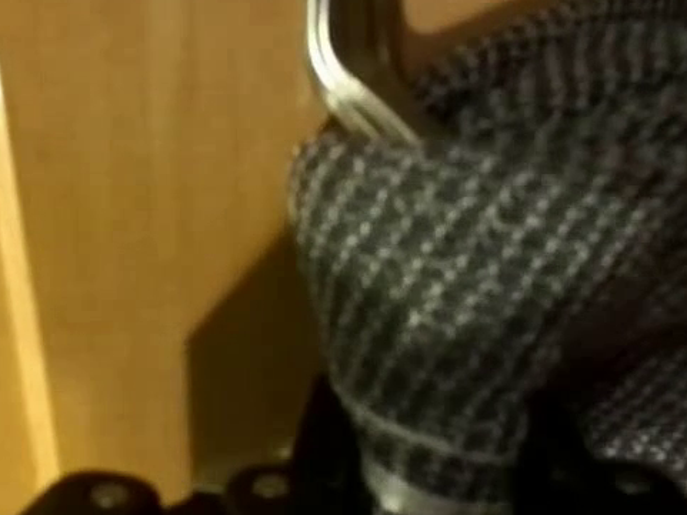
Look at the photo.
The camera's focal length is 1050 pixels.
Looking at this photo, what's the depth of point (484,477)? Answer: 0.145 m.
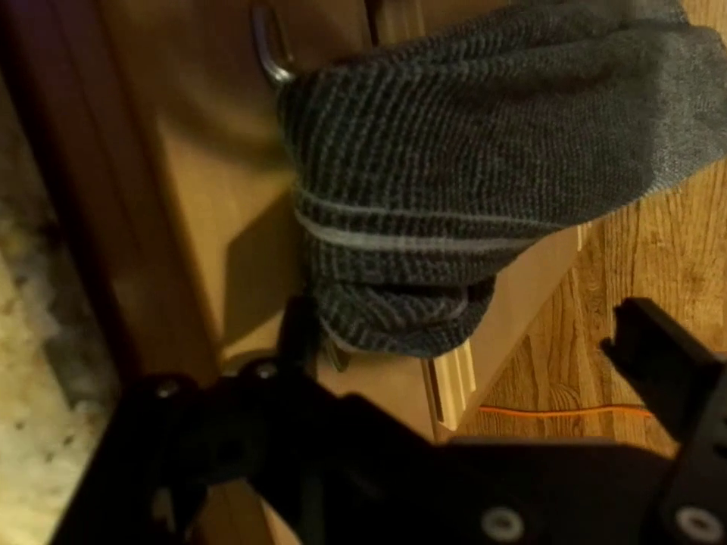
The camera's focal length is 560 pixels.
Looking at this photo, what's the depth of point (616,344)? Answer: 0.161 m.
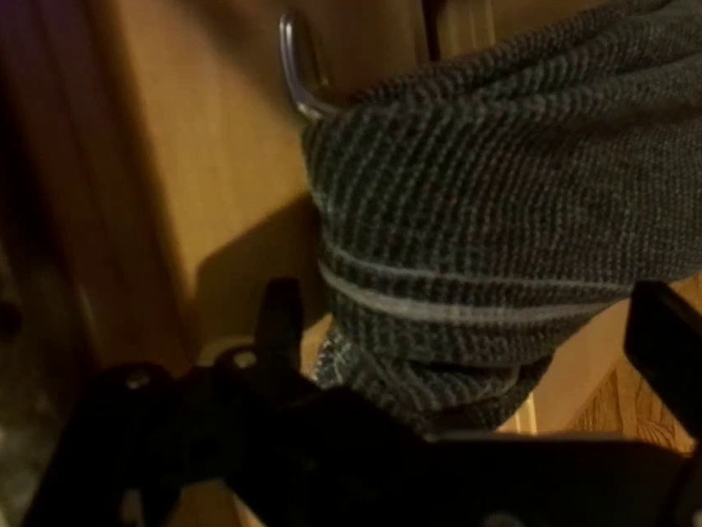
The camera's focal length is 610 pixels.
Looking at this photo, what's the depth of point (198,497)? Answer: 0.160 m.
